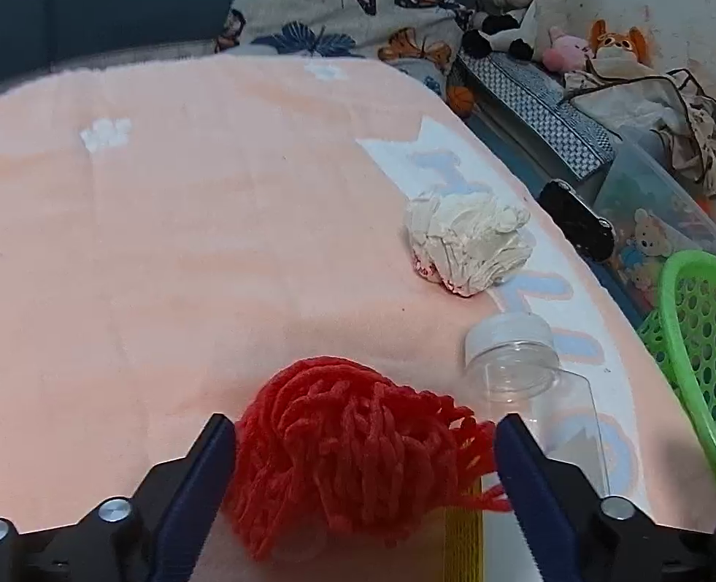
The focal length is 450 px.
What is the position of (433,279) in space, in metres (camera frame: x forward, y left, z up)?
(0.231, -0.039, 0.006)

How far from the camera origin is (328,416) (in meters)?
0.12

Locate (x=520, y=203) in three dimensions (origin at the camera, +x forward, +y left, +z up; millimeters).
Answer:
(305, -117, 64)

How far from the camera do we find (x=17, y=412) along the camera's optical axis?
137 mm

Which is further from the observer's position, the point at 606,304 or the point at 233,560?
the point at 606,304

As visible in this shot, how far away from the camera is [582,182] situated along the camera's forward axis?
2.741 feet

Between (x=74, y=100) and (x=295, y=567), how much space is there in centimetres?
36.0

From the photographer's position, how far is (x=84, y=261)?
0.632 ft

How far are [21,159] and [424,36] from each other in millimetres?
1013

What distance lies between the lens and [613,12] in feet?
2.84

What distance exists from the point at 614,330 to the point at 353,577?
207 mm

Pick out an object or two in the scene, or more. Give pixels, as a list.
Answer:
- clear plastic bottle (531, 393)

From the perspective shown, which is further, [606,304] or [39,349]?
[606,304]

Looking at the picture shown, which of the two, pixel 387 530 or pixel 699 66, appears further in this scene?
pixel 699 66

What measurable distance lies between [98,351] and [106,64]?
102.0 cm

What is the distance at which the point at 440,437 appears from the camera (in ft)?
0.39

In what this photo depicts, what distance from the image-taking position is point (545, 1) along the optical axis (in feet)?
3.04

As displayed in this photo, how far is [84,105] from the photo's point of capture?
284mm
